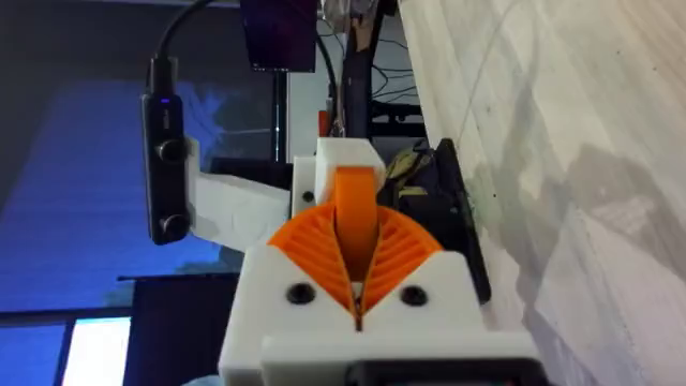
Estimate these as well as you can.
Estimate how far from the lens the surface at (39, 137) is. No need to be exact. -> Roughly 7 feet.
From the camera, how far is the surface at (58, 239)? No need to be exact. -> Roughly 7 feet.
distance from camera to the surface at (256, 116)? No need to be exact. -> Roughly 8 feet.
